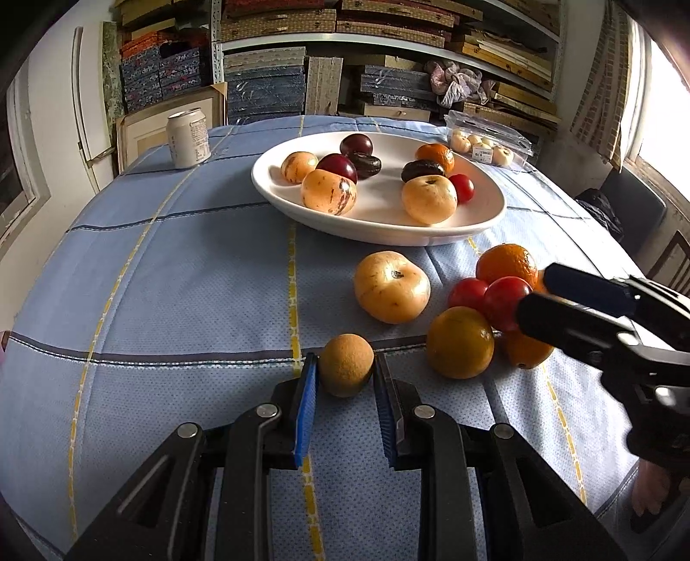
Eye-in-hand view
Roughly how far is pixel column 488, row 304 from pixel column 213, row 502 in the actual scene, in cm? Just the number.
16.6
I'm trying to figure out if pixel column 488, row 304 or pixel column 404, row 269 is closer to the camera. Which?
pixel column 488, row 304
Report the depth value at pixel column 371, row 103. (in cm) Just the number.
105.7
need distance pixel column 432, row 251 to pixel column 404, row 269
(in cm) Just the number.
7.0
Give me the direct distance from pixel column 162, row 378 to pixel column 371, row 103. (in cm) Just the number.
137.6
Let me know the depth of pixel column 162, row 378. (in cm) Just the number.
12.1
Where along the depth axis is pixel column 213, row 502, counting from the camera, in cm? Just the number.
8.2
